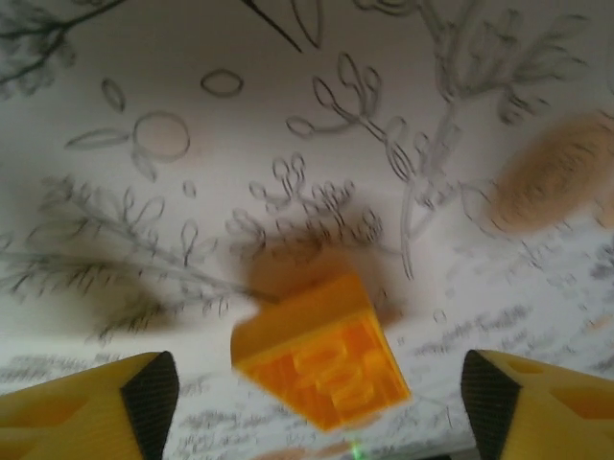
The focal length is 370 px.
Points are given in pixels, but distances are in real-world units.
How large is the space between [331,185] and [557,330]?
0.165m

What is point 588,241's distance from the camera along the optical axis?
0.127 m

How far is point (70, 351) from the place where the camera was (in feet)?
0.316

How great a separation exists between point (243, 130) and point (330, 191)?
0.078 ft

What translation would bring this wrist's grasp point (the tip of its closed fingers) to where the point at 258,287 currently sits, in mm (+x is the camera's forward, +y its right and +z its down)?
(4, -15, -19)

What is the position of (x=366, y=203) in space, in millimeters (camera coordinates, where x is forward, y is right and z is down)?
(86, 13, -6)

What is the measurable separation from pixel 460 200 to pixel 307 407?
7.1 cm

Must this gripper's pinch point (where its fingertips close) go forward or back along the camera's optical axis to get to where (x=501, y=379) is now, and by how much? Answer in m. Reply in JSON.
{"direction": "back", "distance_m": 0.020}

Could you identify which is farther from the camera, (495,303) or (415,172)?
(495,303)

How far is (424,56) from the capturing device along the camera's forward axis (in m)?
0.065

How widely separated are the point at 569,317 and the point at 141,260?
0.611 feet

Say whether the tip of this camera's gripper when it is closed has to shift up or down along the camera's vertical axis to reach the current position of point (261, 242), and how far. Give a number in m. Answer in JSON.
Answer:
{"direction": "up", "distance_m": 0.032}

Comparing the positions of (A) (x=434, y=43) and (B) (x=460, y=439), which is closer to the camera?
(A) (x=434, y=43)

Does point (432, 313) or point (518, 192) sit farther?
point (432, 313)

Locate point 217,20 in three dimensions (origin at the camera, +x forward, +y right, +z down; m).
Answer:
(0.053, -0.013, -0.030)

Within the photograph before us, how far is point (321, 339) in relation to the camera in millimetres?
82

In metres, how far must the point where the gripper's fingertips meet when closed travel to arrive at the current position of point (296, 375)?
0.006

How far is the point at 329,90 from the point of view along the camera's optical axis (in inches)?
2.55

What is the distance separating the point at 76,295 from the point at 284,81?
6.6 centimetres

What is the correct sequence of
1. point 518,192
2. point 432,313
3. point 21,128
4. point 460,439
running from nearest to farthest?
point 21,128
point 518,192
point 432,313
point 460,439

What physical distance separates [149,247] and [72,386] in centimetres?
3.0

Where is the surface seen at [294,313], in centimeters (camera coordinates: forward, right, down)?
(8.4, -0.4, 1.9)

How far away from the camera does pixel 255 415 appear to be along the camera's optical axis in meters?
0.158

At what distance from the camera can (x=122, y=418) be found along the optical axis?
69mm

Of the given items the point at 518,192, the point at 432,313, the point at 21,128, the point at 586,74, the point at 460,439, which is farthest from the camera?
the point at 460,439

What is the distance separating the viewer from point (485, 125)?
3.11 inches

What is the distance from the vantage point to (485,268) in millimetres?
121
